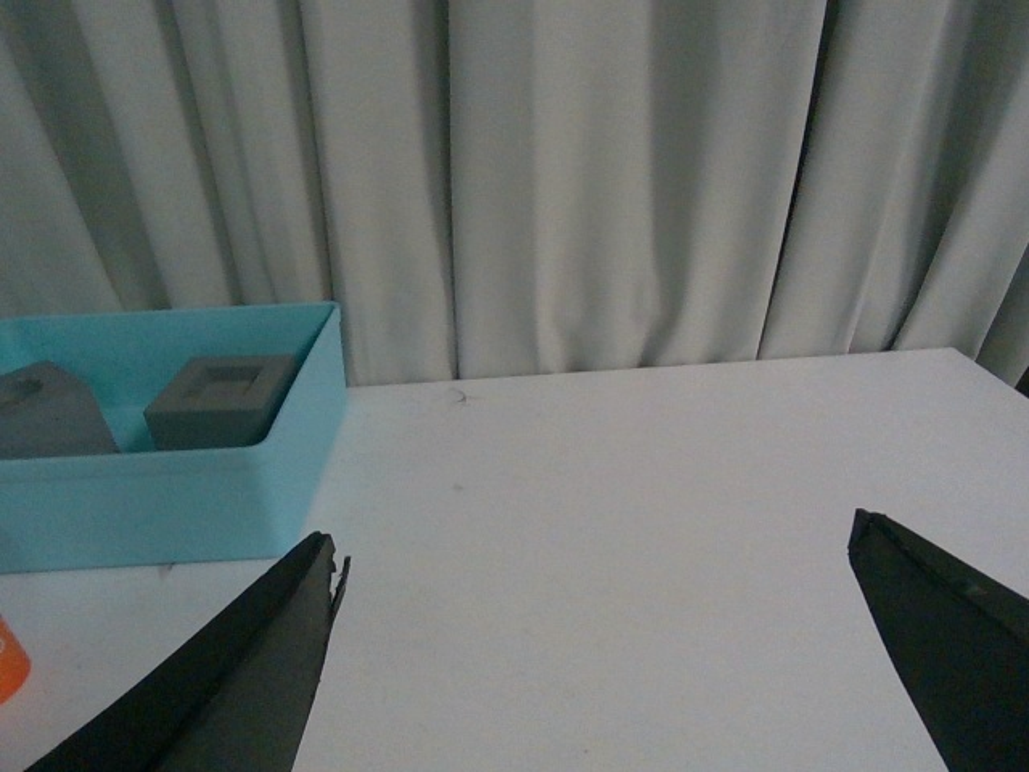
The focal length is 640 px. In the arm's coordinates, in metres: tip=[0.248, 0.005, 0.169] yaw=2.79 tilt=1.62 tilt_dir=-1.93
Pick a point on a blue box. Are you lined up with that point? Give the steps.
Blue box: at (245, 489)
Where the gripper would land if lowered straight down: below the picture
Offset right in the picture: about -0.192 m
Offset up in the picture: about 0.266 m
Picture right, in the arm's axes = (cos(yaw), sin(yaw)) = (cos(2.79), sin(2.79)) = (-0.939, 0.344)
Picture up, in the arm's axes = (-sin(yaw), cos(yaw)) = (-0.344, -0.939)
Move = offset right * picture right + offset up * picture up = -0.192 * (-0.939, 0.344) + 0.266 * (-0.344, -0.939) = (0.089, -0.316) m
New position = tip + move = (0.248, 0.005) + (0.089, -0.316) = (0.337, -0.311) m
Length of the move = sqrt(0.089^2 + (-0.316)^2) = 0.328 m
Lined up (within 0.02 m)? 0.328 >= 0.02, so no
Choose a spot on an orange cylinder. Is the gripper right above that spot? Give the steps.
Orange cylinder: at (16, 660)
Where the gripper would land if lowered straight down: below the picture
Offset right in the picture: about -0.308 m
Offset up in the picture: about 0.180 m
Picture right, in the arm's axes = (cos(yaw), sin(yaw)) = (cos(2.79), sin(2.79)) = (-0.939, 0.344)
Picture up, in the arm's axes = (-sin(yaw), cos(yaw)) = (-0.344, -0.939)
Move = offset right * picture right + offset up * picture up = -0.308 * (-0.939, 0.344) + 0.180 * (-0.344, -0.939) = (0.227, -0.275) m
New position = tip + move = (0.248, 0.005) + (0.227, -0.275) = (0.475, -0.270) m
Length of the move = sqrt(0.227^2 + (-0.275)^2) = 0.357 m
Lined up (within 0.02 m)? 0.357 >= 0.02, so no
